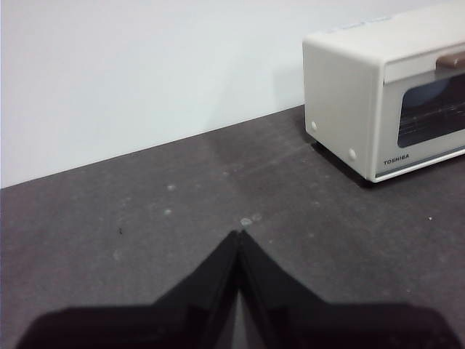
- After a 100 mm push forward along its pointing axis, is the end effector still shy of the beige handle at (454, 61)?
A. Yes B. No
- A
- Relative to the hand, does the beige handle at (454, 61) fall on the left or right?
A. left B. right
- B
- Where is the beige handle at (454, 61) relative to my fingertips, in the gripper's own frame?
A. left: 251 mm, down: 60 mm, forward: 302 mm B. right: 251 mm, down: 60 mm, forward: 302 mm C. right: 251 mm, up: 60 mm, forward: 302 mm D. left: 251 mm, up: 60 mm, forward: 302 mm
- C
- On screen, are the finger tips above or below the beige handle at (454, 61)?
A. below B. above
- A
